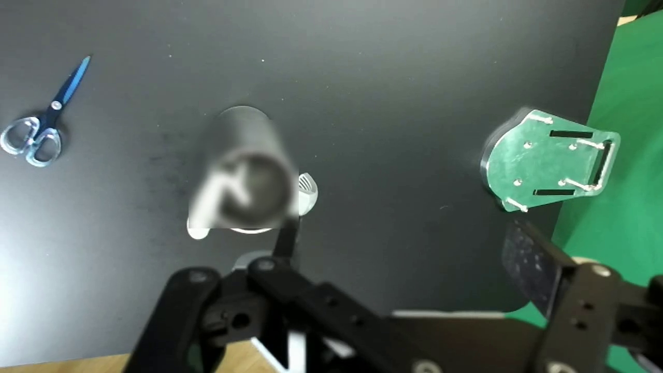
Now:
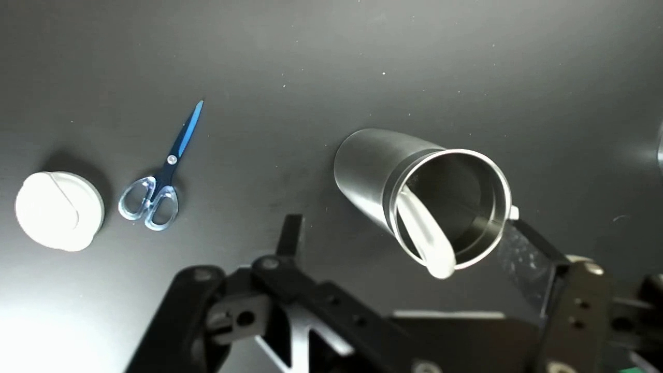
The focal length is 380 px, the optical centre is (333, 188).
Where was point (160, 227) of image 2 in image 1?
[42, 163]
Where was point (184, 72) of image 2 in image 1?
[73, 27]
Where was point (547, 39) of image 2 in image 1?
[406, 56]
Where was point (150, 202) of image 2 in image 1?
[33, 140]
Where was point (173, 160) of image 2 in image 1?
[57, 106]
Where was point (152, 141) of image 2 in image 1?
[36, 84]
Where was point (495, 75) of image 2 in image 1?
[359, 79]
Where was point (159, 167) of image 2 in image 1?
[43, 109]
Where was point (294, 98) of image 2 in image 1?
[179, 68]
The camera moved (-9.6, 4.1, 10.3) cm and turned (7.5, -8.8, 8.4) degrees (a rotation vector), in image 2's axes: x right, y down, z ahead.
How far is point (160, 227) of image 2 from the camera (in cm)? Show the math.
Same point in image 1: (42, 163)
Lens distortion: small
Corrected for the turn = (42, 163) rotated by (-7.5, 8.8, -8.4) degrees = (127, 248)
Parallax in x = 127 - 160 = -33 px
Pixels from centre = 127 - 333 = -206 px
Depth = (focal length * move right - pixels from centre * move ahead) / parallax = (380 * (-9.6) - (-206) * 10.3) / (-33) = (-3648 - (-2121.8)) / (-33) = -1526.2 / (-33) = 46.2 cm
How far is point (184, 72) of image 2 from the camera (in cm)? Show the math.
Same point in image 1: (73, 27)
Lens distortion: small
Corrected for the turn = (73, 27) rotated by (-7.5, 8.8, -8.4) degrees = (144, 124)
Parallax in y = 124 - 72 = 52 px
Pixels from centre = 124 - 188 = -64 px
Depth = (focal length * move down - pixels from centre * move ahead) / parallax = (380 * 4.1 - (-64) * 10.3) / 52 = (1558 - (-659.2)) / 52 = 2217.2 / 52 = 42.6 cm
